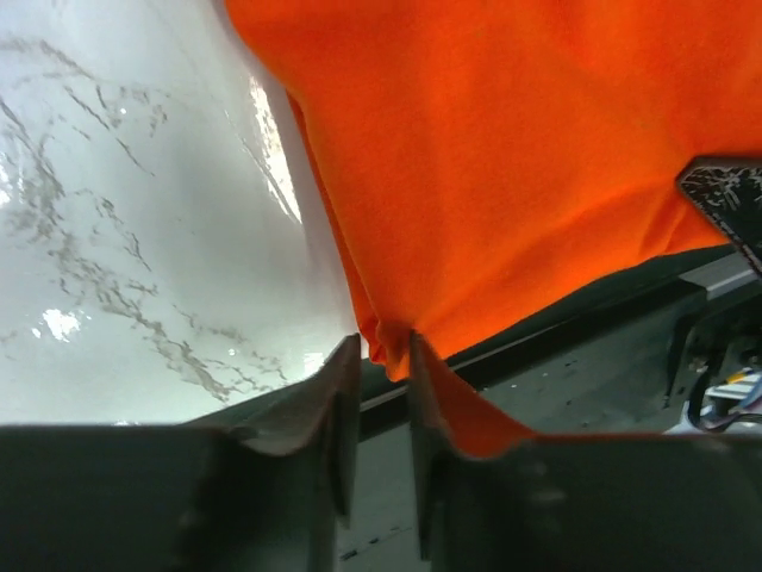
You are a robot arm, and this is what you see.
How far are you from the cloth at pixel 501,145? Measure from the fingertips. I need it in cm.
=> 7.2 centimetres
